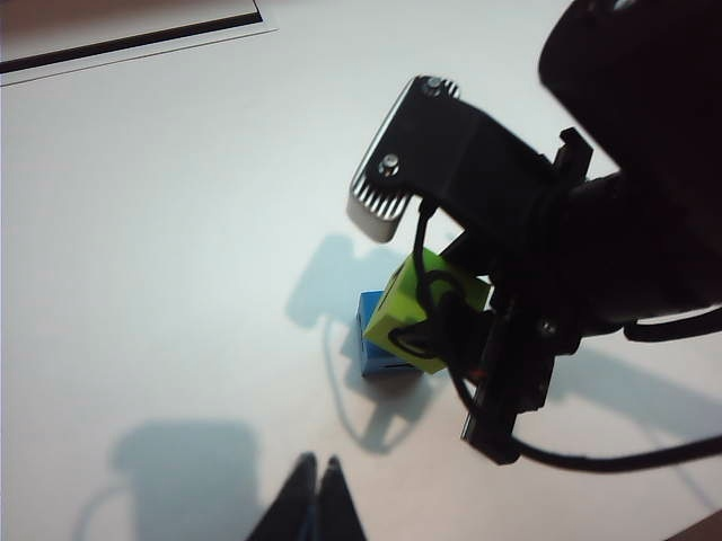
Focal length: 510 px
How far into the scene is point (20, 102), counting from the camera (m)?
The depth is 0.47 m.
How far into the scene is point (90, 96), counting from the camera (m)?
The depth is 0.48 m.
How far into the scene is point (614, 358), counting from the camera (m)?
The depth is 0.42 m.
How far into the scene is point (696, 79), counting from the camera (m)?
The depth is 0.12 m.
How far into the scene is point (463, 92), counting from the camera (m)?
The depth is 0.52 m.
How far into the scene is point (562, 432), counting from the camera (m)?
The depth is 0.39 m.
